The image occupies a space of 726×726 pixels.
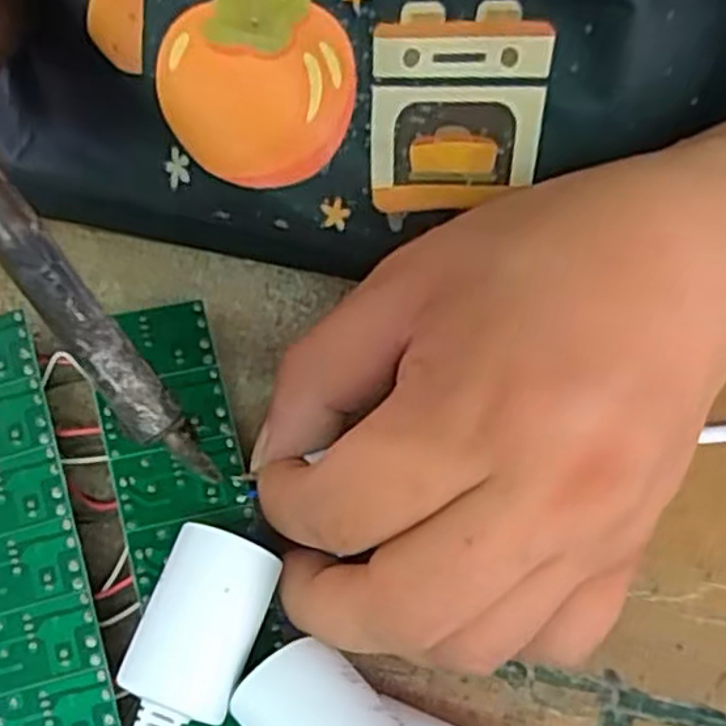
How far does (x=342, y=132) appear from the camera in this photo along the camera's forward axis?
0.771 ft

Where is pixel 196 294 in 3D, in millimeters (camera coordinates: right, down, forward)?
(-51, -19, 255)

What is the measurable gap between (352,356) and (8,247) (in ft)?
0.263

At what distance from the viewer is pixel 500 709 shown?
21.6 cm

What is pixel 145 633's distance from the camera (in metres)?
0.185

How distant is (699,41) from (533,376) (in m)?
0.111

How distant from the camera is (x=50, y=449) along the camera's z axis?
0.214m

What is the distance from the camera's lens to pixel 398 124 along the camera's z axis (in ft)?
0.766

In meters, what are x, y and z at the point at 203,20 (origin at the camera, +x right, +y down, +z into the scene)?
(-0.040, -0.081, 0.219)

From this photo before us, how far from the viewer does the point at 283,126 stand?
0.758 ft

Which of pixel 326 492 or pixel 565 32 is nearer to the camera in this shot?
pixel 326 492

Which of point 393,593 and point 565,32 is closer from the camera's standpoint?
point 393,593

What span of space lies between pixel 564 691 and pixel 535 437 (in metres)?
0.095

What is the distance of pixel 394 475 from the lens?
0.168 meters

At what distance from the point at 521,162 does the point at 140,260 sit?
0.111 meters

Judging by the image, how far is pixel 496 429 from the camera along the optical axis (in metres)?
0.164

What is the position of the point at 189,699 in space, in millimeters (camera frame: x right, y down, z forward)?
(-40, 78, 177)

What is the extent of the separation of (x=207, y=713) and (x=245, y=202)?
134mm

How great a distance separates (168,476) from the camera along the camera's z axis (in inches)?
8.57

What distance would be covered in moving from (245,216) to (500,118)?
0.069m
